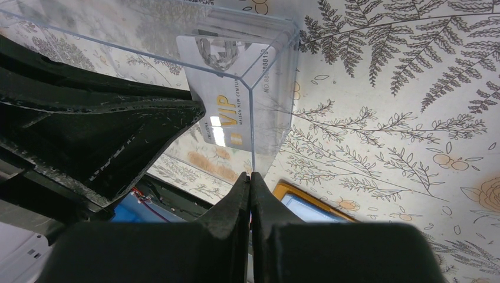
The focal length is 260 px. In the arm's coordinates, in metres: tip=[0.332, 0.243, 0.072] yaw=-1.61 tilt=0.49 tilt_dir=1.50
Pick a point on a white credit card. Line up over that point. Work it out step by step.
White credit card: pixel (224, 54)
Going straight down, the gripper lands at: (290, 114)
Offset right in the picture ≈ -0.031 m
Offset up in the picture ≈ 0.055 m
Picture right, in the arm's axes = (cos(yaw), sin(yaw)) = (cos(-1.61), sin(-1.61)) = (-0.039, -0.999)
Picture up, in the arm's axes = (-sin(yaw), cos(yaw)) = (0.999, -0.039)
Move = offset right * picture right + offset up * picture up = -0.031 * (-0.039, -0.999) + 0.055 * (0.999, -0.039) = (0.056, 0.029) m
Target = tip + move = (0.332, 0.243) + (0.056, 0.029) = (0.388, 0.272) m
Length of the move = sqrt(0.056^2 + 0.029^2) = 0.063 m
Lined up already (within 0.02 m)? 0.063 >= 0.02, so no
